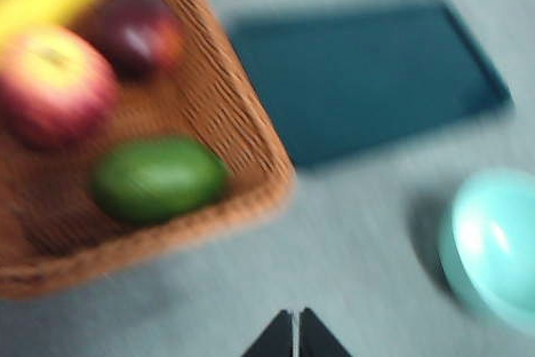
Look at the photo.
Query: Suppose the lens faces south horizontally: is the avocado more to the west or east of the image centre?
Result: East
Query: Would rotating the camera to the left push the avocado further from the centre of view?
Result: No
